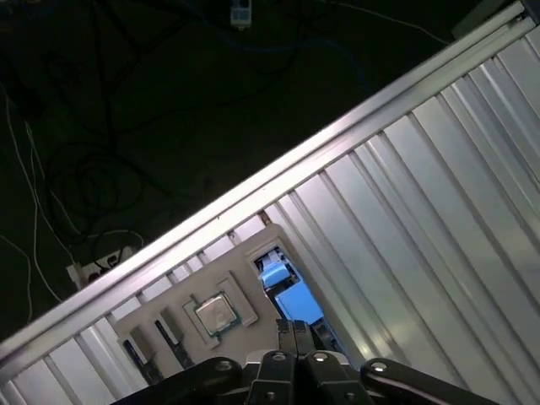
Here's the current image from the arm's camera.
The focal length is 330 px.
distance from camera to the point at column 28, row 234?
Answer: The point at column 28, row 234 sits about 118.5cm away.
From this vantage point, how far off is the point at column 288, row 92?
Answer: Estimated at 119.6cm.
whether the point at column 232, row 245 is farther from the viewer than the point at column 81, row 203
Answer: Nope
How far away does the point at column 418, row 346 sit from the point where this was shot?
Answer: The depth is 36.8cm.
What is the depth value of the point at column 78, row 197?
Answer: 118.0cm from the camera.
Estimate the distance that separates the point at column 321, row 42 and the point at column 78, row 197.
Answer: It's about 103.6cm.
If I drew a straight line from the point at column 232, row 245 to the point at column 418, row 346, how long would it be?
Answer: roughly 23.5cm
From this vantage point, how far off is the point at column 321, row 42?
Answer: It's 120.3cm away.
